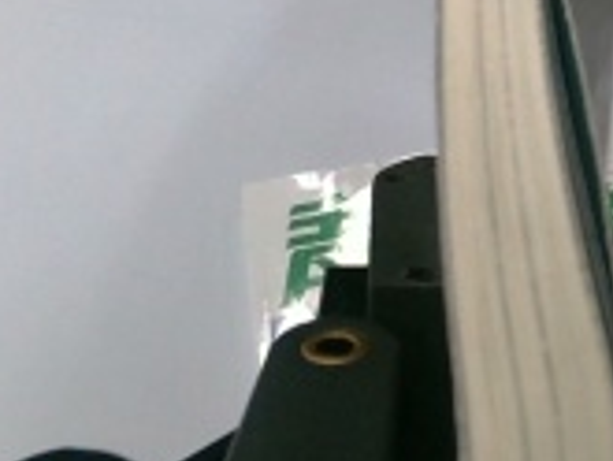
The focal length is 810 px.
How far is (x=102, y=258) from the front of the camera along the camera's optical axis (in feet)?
1.278

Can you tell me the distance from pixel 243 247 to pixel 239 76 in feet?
0.369

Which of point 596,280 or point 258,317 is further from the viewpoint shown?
point 258,317

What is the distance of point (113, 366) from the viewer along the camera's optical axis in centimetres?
35.7

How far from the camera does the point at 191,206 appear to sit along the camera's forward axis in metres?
0.400

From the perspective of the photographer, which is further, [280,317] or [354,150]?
[354,150]

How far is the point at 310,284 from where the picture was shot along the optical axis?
1.132 feet

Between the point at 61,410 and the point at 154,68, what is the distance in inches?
7.77

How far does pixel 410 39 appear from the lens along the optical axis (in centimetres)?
44.6

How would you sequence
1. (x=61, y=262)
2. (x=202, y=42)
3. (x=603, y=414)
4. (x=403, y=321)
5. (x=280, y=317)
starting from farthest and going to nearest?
(x=202, y=42), (x=61, y=262), (x=280, y=317), (x=403, y=321), (x=603, y=414)

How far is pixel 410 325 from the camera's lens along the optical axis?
0.083m

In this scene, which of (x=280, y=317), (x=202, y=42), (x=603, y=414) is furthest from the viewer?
(x=202, y=42)

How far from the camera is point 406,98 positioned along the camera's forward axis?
421 mm

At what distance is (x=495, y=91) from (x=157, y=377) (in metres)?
0.304

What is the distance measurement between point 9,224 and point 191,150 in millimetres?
93

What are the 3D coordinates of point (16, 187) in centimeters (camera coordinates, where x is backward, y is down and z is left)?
(-42.2, -2.1, 14.2)

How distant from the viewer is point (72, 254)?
0.394 metres

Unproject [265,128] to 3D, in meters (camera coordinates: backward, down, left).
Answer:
(-0.422, -0.053, 0.020)

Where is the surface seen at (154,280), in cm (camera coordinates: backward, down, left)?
(-37.9, 2.3, 6.8)

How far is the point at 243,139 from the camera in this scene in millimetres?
419

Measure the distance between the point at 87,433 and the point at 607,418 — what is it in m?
0.314

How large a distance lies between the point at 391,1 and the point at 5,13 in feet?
0.750

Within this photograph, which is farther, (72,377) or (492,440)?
(72,377)
